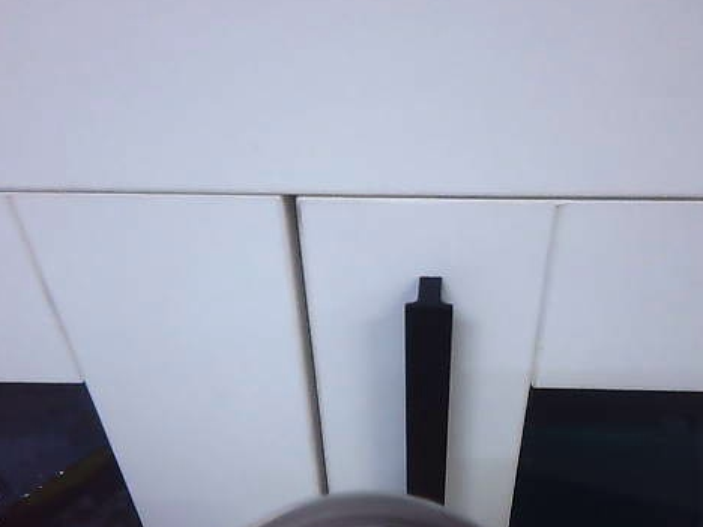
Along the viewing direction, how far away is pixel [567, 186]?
17.0cm

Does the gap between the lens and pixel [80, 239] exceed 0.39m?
No

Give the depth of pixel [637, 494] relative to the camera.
24.5cm

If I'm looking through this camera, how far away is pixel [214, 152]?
17.3cm

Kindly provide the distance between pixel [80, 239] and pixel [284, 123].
6.7cm

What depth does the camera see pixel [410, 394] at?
19.8cm

